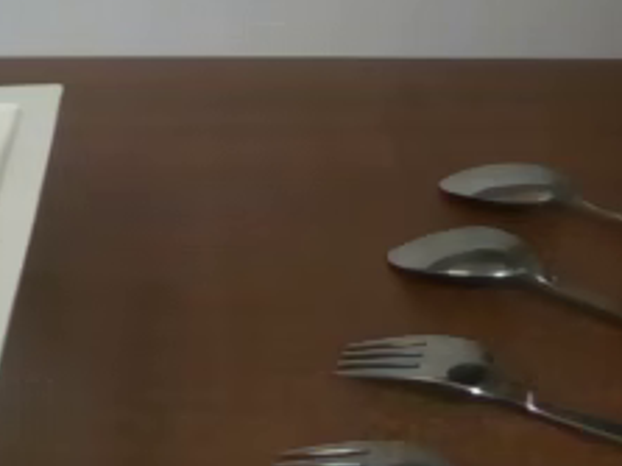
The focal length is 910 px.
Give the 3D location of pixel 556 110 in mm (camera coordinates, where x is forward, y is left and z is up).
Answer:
(571, -146, 75)

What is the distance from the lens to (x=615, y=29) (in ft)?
2.075

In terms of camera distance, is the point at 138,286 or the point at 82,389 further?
the point at 138,286

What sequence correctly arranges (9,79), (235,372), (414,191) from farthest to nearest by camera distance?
(9,79)
(414,191)
(235,372)

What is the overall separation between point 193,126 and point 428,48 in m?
0.189

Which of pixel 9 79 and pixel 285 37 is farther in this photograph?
pixel 285 37

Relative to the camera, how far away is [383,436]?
0.338 meters

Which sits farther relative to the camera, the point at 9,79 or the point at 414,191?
the point at 9,79

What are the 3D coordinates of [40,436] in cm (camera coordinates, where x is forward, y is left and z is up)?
(32.1, 9.8, -7.3)

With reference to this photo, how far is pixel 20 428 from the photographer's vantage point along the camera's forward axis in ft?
1.062

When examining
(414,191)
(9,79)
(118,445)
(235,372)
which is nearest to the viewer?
(118,445)

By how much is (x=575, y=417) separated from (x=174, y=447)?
14.7cm

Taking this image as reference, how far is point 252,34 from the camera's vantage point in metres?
0.606

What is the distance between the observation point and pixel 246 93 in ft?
1.855

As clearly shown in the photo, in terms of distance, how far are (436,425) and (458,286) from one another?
0.087 metres

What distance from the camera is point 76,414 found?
1.087ft

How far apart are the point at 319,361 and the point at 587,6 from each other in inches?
14.53

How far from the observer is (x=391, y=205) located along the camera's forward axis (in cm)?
46.9

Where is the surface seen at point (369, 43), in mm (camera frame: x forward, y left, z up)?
(619, -38, 129)

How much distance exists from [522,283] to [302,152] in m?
0.146

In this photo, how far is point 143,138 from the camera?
1.679 ft

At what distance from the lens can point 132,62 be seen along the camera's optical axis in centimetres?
59.8

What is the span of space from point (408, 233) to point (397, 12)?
0.218m
